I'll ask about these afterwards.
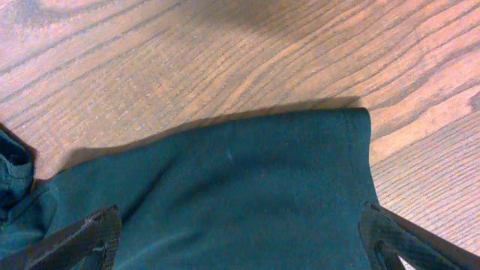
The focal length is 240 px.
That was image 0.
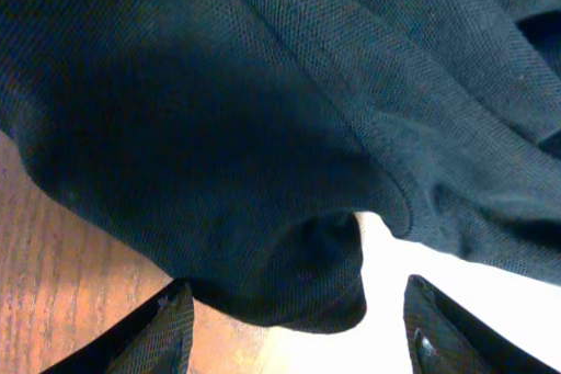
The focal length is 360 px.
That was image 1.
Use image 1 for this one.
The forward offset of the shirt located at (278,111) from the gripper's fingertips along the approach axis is 1.9 cm.
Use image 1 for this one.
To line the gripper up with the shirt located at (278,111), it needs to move 0.4 cm to the left.
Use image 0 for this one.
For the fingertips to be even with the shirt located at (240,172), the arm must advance 11.5 cm.
